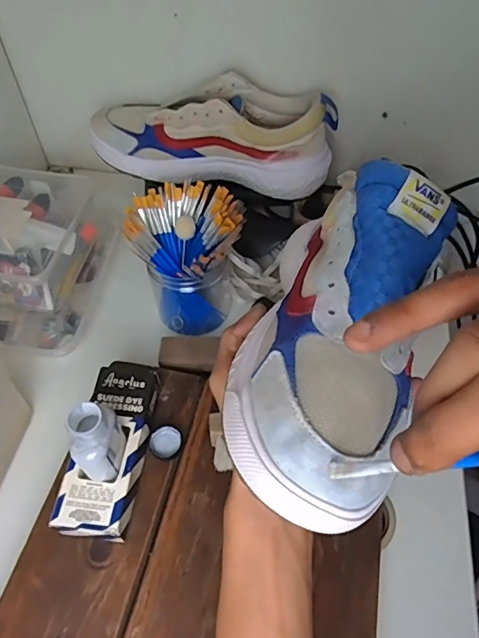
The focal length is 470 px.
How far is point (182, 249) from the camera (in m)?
0.47
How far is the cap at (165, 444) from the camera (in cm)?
42.6
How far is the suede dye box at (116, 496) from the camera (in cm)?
39.5
